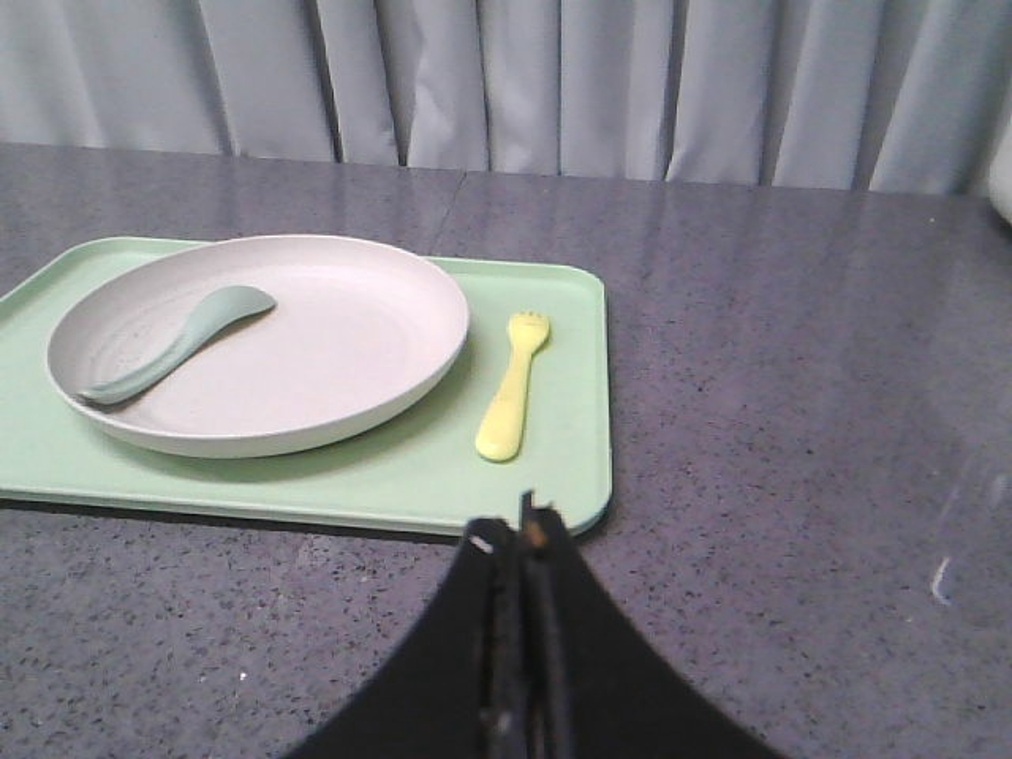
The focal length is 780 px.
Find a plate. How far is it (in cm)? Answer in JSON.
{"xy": [364, 331], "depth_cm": 48.1}
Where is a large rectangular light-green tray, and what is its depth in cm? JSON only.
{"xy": [413, 475], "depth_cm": 37.4}
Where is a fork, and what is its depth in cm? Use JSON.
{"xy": [500, 434], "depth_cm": 39.2}
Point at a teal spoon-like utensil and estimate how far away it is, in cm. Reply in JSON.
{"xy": [230, 304], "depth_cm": 47.5}
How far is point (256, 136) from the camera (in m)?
0.771
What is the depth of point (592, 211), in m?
0.682
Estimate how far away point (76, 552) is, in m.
0.334
